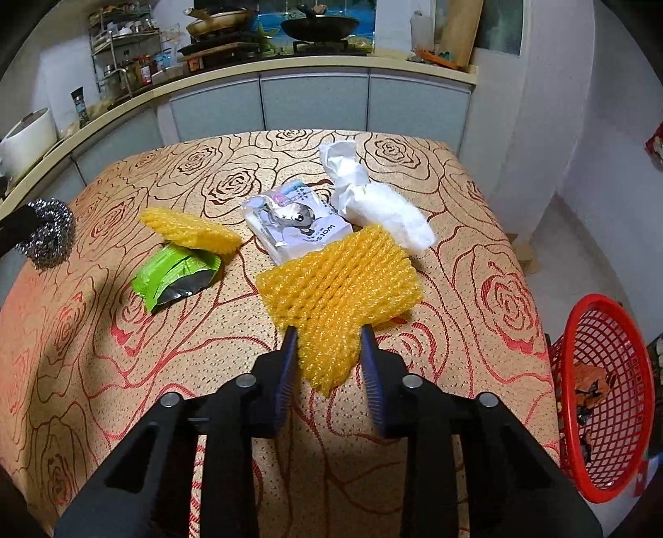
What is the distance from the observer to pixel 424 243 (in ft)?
0.437

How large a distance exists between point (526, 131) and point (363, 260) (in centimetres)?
78.3

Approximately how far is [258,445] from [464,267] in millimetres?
167

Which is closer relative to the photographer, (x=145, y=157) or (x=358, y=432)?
(x=358, y=432)

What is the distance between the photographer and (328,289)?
0.131 metres

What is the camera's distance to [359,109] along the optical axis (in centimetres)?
74.2

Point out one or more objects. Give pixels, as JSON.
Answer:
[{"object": "yellow foam net", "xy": [340, 282]}, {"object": "red basket", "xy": [600, 397]}]

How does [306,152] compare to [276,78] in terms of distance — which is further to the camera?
[276,78]

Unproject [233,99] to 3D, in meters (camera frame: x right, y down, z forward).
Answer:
(-0.335, -0.601, 0.691)

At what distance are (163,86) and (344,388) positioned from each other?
3.527ft

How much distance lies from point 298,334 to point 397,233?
0.076 meters

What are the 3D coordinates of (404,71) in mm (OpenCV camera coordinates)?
(247, -662, 621)

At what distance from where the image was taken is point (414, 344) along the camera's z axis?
0.129 m

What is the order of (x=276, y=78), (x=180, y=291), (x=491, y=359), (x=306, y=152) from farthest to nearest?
(x=276, y=78) → (x=306, y=152) → (x=180, y=291) → (x=491, y=359)

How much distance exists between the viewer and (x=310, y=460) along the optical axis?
92 mm

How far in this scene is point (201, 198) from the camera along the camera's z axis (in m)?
0.223

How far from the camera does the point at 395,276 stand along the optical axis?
0.424ft

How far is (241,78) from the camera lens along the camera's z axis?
63.5 centimetres
